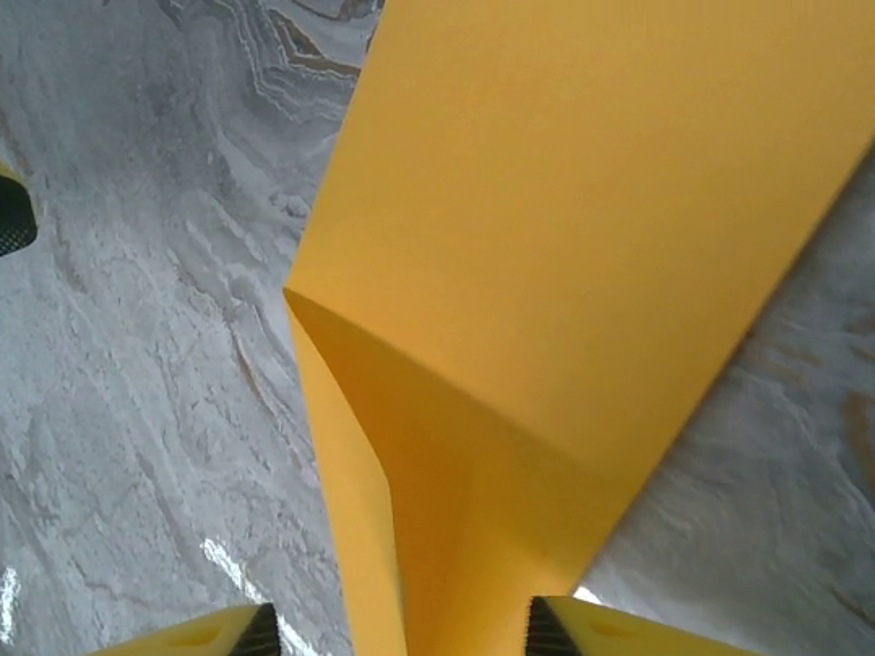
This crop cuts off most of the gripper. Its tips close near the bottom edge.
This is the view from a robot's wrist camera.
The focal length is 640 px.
jaws-to-paper at [573, 190] translation (cm; use signs: + is right and up and forward): (+3.1, +5.6, +4.9)
